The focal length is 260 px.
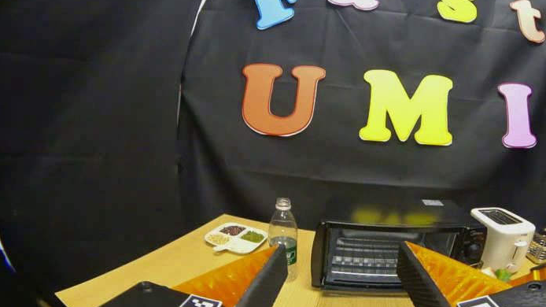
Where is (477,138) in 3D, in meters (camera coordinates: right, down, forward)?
(0.678, -0.052, 0.640)

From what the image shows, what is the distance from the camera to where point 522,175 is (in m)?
0.565

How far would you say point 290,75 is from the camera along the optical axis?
839 mm

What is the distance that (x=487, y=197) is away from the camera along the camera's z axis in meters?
0.624

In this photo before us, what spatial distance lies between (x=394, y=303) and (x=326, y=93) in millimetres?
721

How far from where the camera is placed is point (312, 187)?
0.837 m

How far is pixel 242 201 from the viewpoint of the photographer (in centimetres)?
91.0

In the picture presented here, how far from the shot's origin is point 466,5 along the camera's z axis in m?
0.634

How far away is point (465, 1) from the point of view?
633 mm

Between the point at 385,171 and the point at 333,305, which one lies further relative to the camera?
the point at 385,171

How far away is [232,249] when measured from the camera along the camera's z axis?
581 mm

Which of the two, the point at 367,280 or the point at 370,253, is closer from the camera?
the point at 367,280

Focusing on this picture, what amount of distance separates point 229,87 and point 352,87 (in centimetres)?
44.4

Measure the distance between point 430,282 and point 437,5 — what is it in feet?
3.591

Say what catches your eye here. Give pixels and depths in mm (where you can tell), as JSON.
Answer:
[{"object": "white toaster", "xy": [504, 236], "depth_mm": 310}, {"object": "clear plastic bottle", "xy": [284, 232]}, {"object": "black electric oven", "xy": [396, 242]}]

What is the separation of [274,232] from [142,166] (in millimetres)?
568

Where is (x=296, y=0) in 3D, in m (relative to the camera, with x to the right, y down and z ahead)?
(0.044, -0.672, 0.816)

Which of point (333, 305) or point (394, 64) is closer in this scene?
point (333, 305)
